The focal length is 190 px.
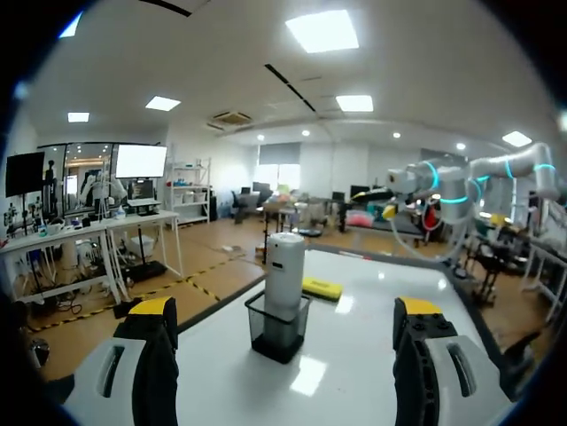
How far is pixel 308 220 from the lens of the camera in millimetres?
3948

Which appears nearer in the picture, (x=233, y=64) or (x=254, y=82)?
(x=233, y=64)

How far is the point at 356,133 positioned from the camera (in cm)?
410.1

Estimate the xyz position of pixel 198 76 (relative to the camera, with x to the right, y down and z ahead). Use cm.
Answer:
(-127.5, -204.8, 188.3)

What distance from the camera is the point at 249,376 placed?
19.7cm

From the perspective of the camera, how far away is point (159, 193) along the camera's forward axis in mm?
3995

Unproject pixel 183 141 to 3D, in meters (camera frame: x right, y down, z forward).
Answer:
(-2.725, -2.046, 4.075)

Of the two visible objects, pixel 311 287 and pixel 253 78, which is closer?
pixel 311 287

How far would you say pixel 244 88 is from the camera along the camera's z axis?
2.428 meters

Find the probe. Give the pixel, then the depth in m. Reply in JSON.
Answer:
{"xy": [283, 274], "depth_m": 0.226}

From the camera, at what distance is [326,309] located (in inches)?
15.18

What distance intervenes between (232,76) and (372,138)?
3742 mm

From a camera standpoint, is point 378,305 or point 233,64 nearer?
point 378,305

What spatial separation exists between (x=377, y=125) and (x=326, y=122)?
3.733 feet

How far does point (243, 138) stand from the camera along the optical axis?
5.059m

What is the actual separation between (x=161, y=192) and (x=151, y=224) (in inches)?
130.39

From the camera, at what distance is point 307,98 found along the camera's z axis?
2.785 metres

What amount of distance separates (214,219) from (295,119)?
3.473 meters
